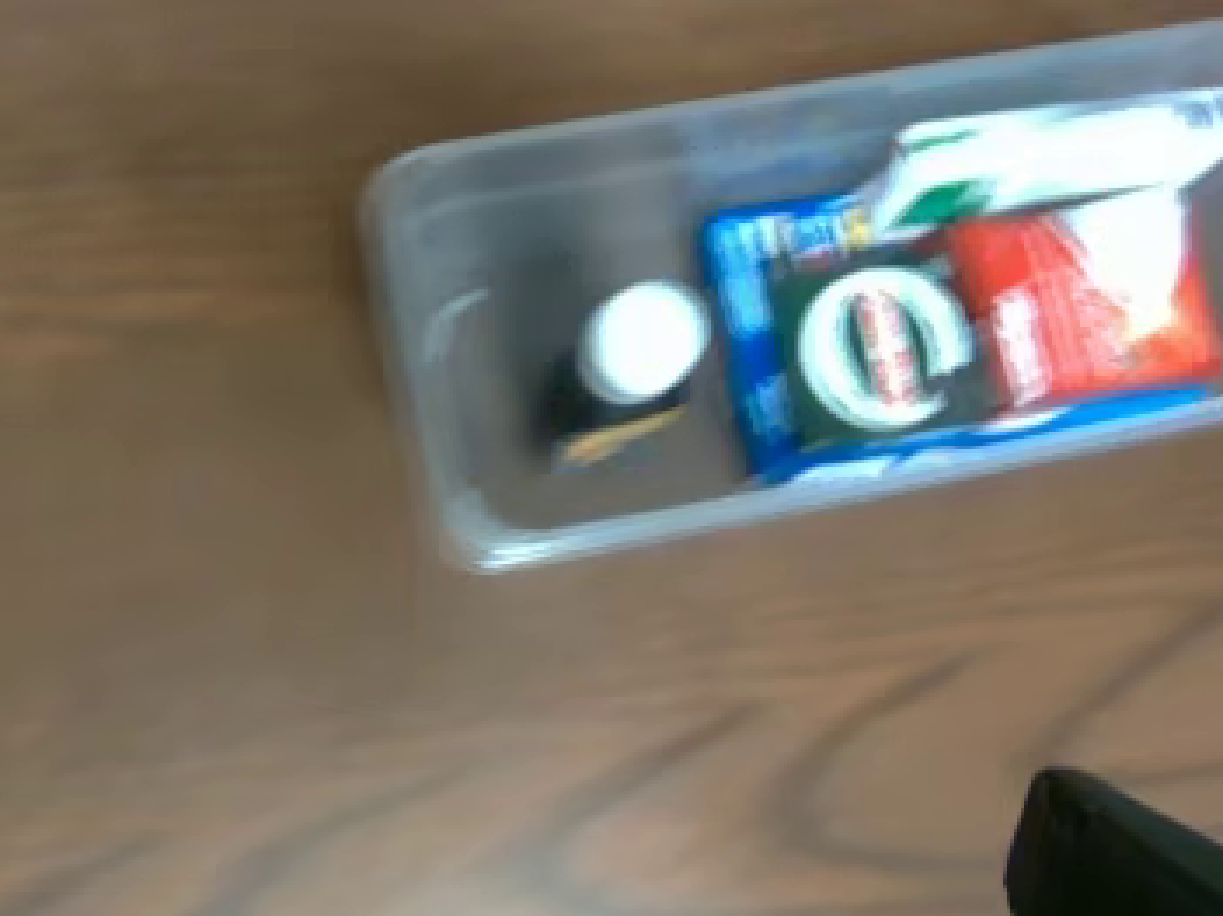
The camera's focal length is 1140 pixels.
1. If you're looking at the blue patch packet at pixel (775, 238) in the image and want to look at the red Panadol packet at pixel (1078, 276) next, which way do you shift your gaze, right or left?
Right.
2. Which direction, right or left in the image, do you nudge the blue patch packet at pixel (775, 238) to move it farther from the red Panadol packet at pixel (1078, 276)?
Left.
